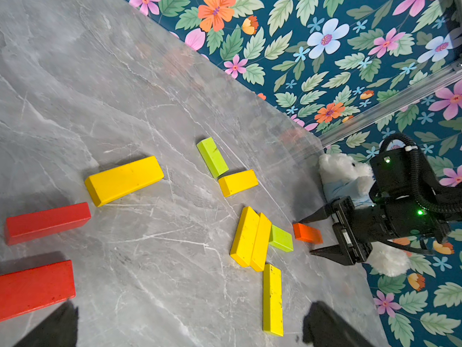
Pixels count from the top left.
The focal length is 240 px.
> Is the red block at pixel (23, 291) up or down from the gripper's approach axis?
Move down.
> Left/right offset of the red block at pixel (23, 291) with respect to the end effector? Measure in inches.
Around 5.2 in left.
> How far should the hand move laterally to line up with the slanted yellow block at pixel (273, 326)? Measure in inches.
4.2 in right or so.
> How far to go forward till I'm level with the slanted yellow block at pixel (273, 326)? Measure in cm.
About 14.7 cm, forward only.
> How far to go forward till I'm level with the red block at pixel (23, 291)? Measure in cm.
6.4 cm in the pointing direction.
